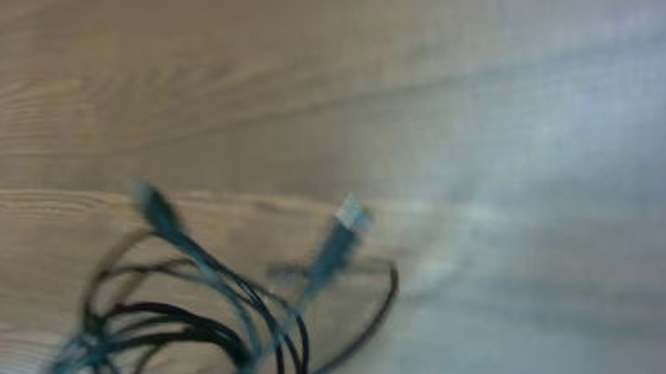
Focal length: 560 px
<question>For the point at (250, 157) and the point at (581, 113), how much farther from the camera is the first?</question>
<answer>About 3.6 in</answer>
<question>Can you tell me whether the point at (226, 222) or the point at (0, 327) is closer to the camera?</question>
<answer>The point at (226, 222)</answer>
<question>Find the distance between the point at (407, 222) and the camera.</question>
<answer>About 17.7 in</answer>
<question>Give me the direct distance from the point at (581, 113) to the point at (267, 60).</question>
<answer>About 10.0 in</answer>
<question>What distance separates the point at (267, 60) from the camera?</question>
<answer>About 19.5 in</answer>
